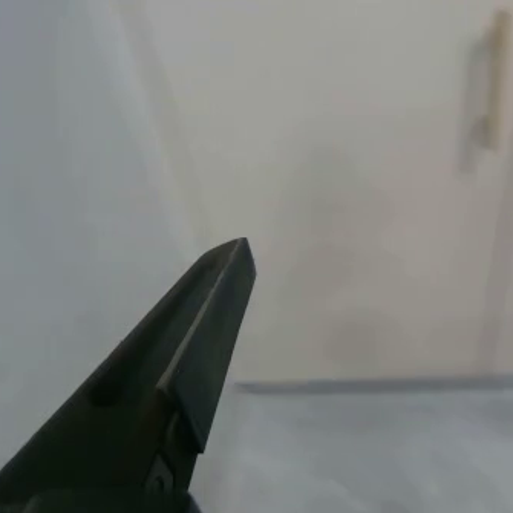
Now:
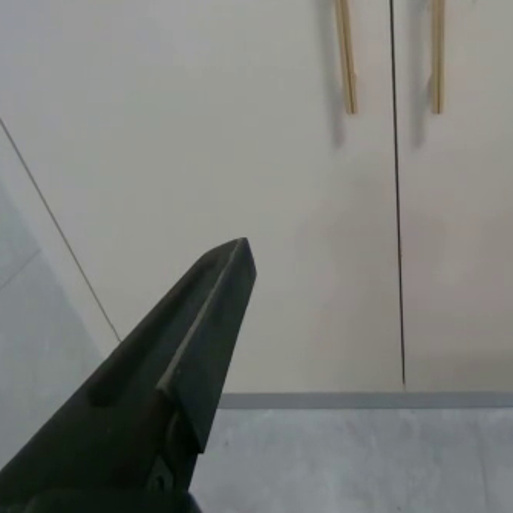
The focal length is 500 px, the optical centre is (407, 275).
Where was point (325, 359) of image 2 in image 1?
[421, 349]
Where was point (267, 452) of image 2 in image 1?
[360, 433]
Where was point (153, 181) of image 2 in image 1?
[304, 201]
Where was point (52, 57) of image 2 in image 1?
[239, 100]
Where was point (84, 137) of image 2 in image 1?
[251, 165]
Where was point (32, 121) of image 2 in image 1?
[208, 152]
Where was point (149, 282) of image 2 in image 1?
[280, 287]
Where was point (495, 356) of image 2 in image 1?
out of view
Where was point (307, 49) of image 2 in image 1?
[457, 94]
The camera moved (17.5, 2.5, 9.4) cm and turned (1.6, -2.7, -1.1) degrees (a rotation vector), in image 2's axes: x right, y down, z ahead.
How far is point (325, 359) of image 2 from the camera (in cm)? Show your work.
In image 1: (421, 349)
Lens distortion: small
Corrected for the turn = (421, 349) rotated by (-1.6, 2.7, 1.1) degrees = (443, 364)
Shift in x = 443 - 325 = 118 px
Pixels from centre = 443 - 407 = 36 px
Depth = (focal length × move right - pixels from centre × move ahead) / shift = (500 × 17.5 - 36 × 9.4) / 118 = (8750 - 338.4) / 118 = 8411.6 / 118 = 71.3 cm
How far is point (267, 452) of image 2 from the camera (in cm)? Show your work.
In image 1: (360, 433)
Lens distortion: small
Corrected for the turn = (360, 433) rotated by (-1.6, 2.7, 1.1) degrees = (380, 447)
Shift in x = 380 - 267 = 113 px
Pixels from centre = 380 - 407 = -27 px
Depth = (focal length × move right - pixels from centre × move ahead) / shift = (500 × 17.5 - (-27) × 9.4) / 113 = (8750 - (-253.8)) / 113 = 9003.8 / 113 = 79.7 cm
